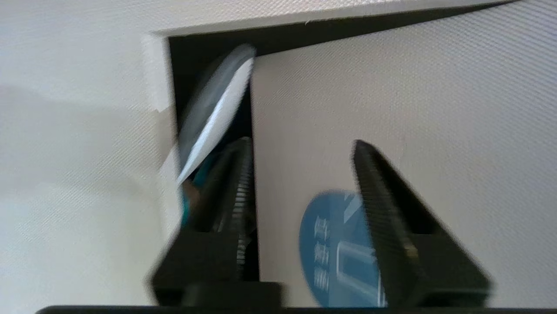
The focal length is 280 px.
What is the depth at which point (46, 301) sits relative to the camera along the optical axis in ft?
0.634
